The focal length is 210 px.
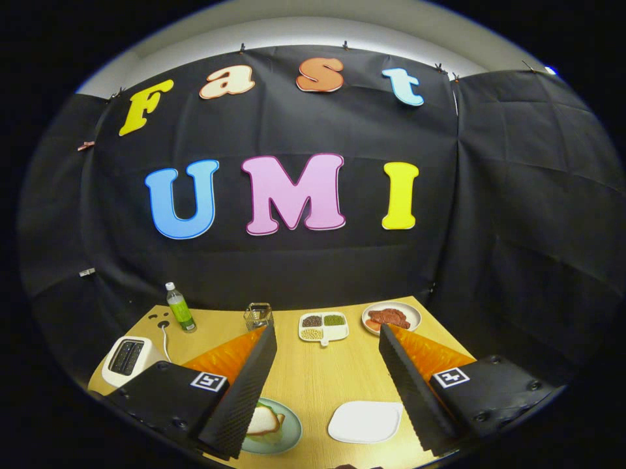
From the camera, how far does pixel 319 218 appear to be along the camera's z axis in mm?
776

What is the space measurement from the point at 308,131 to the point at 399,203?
479 millimetres

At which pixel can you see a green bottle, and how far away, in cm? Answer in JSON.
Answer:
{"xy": [180, 307], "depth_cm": 57.2}

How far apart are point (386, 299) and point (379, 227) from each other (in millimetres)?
379

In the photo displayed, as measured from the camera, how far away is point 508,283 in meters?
0.56

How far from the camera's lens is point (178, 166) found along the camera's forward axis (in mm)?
680

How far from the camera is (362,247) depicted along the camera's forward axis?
0.82 meters

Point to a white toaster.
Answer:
(129, 359)

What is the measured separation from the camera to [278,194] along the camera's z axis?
0.74 meters

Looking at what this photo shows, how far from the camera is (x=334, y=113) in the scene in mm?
711

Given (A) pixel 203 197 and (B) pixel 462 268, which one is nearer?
(A) pixel 203 197

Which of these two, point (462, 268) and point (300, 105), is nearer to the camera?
point (300, 105)

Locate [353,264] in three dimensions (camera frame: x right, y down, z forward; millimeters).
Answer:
(160, 137, 824)

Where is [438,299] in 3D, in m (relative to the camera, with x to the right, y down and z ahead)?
(0.642, 0.385, 0.917)

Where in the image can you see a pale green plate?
(291,430)

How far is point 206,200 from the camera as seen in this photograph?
2.357 ft

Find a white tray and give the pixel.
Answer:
(366,421)

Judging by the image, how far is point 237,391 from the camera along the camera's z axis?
0.206ft

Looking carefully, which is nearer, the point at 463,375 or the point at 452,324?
the point at 463,375

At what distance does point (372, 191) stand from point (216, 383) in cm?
81.0

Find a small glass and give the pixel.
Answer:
(258, 316)

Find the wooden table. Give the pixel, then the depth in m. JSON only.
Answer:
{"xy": [323, 378], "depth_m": 0.416}

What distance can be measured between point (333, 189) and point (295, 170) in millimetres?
160
